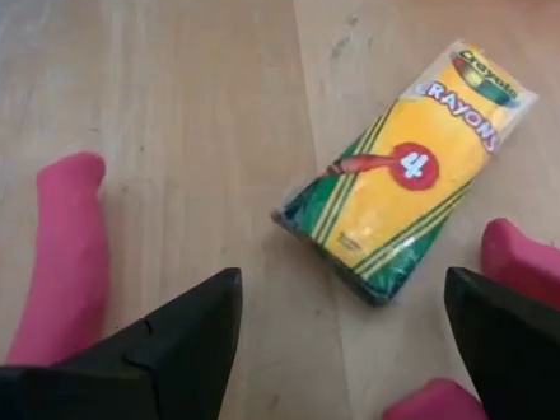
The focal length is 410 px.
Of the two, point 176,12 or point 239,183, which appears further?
point 176,12

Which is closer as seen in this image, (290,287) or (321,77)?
(290,287)

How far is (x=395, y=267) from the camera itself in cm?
10.2

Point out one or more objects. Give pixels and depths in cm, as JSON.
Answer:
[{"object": "yellow crayon packet", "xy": [405, 173], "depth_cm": 11.2}]

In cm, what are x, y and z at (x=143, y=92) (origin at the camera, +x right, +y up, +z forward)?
(-4.8, 4.1, 14.7)

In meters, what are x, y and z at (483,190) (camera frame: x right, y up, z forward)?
(0.068, 0.007, 0.133)

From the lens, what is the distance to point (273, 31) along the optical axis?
164 mm

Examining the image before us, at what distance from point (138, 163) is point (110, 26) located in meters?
0.066

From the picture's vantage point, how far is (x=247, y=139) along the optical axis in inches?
5.46

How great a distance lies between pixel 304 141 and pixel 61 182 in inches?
2.87

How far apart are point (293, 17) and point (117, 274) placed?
0.121 m

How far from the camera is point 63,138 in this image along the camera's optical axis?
0.136m

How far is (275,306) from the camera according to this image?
0.113 metres

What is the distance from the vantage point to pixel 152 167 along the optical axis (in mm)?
132

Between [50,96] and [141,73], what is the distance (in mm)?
31

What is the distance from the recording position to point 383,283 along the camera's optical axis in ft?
0.329

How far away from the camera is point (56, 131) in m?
0.137

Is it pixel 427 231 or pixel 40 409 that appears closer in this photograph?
pixel 40 409
